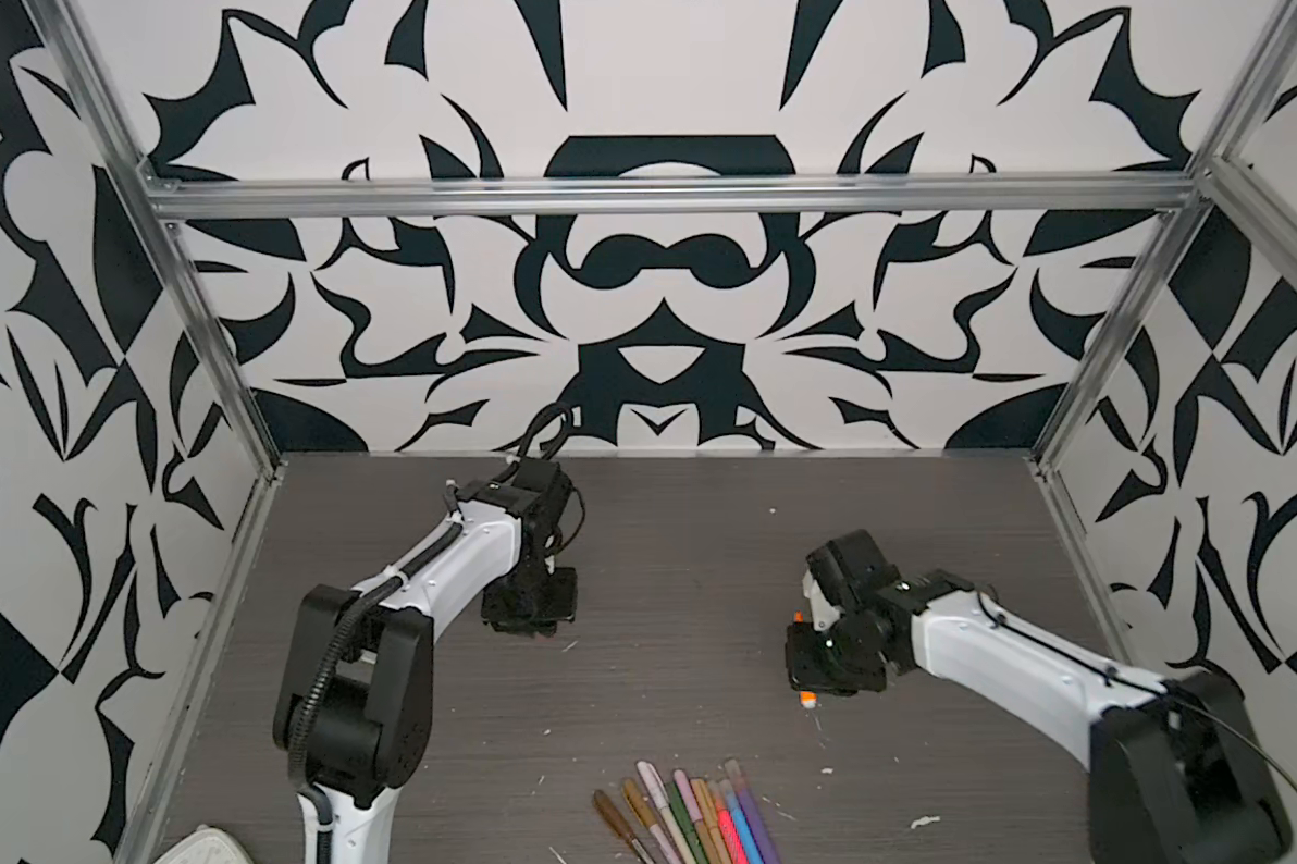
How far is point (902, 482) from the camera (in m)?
1.260
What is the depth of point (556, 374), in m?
1.167
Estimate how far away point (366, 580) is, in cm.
59.7
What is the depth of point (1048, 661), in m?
0.553
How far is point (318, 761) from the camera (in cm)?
57.0
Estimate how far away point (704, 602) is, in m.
1.076
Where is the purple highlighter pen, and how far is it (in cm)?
(738, 781), 89.8 cm
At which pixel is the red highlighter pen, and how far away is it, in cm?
(720, 806), 88.2 cm
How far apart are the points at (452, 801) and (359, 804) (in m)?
0.346
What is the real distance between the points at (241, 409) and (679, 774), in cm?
79.2
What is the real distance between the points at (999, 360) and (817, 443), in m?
0.274
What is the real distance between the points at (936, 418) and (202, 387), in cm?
104.8
